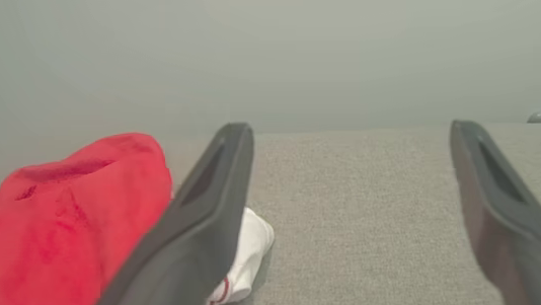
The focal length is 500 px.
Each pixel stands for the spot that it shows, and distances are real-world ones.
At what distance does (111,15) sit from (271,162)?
0.39m

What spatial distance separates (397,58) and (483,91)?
0.16 m

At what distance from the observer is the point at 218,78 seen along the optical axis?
76.4cm

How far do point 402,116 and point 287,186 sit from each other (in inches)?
16.28

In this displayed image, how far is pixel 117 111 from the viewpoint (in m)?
0.80

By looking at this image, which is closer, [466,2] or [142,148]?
[142,148]

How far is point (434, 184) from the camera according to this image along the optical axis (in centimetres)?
40.5

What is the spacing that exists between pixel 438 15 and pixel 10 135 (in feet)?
2.19

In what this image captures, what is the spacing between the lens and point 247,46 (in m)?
0.73

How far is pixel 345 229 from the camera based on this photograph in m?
0.37

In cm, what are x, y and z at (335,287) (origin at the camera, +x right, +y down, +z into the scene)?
(4.1, 8.3, 32.4)

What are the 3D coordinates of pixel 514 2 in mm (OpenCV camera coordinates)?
(359, -217, 675)

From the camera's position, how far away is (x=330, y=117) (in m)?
0.79

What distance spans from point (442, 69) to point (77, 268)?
1.930 feet

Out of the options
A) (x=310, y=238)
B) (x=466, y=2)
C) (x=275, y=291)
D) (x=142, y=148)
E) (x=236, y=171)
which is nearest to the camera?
(x=236, y=171)

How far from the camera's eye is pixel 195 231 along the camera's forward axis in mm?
82

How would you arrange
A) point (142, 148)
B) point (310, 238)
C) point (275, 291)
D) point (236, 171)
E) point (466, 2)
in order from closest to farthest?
point (236, 171) < point (275, 291) < point (310, 238) < point (142, 148) < point (466, 2)

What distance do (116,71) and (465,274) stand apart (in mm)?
598

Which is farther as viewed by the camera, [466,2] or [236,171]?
[466,2]

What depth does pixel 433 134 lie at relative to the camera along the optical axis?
484mm

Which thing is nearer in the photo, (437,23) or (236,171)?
(236,171)

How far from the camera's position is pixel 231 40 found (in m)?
0.73

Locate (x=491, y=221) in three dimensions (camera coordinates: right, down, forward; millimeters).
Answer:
(36, 12, 81)
